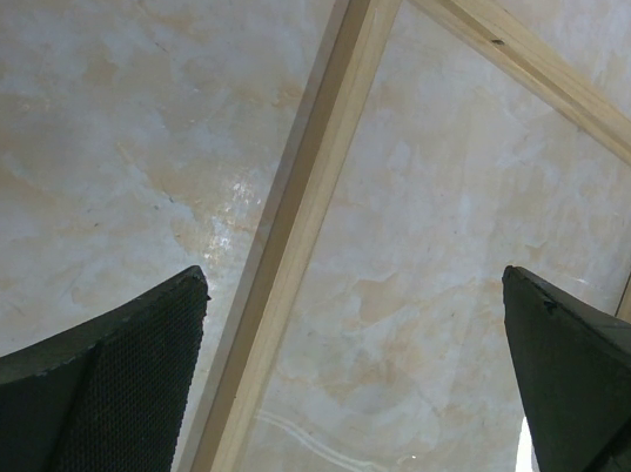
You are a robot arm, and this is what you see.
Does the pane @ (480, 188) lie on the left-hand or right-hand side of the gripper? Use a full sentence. To line up with the pane @ (480, 188), the gripper must shift right.
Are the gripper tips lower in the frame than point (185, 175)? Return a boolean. True.
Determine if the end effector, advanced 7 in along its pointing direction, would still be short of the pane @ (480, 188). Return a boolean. False
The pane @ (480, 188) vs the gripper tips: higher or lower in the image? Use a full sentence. The pane @ (480, 188) is higher in the image.
